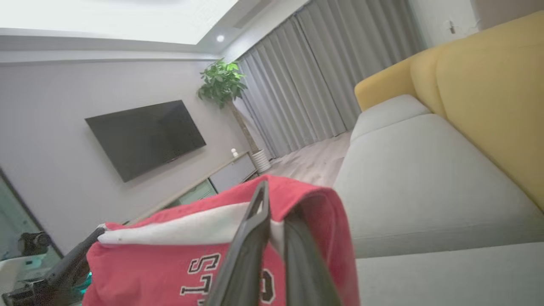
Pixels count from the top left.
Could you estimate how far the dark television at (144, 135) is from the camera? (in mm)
2422

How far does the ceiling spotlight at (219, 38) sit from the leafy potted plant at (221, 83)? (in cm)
95.0

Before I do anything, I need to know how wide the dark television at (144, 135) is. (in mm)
734

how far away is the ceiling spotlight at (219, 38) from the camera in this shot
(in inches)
142.7

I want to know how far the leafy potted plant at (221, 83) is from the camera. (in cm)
335.7

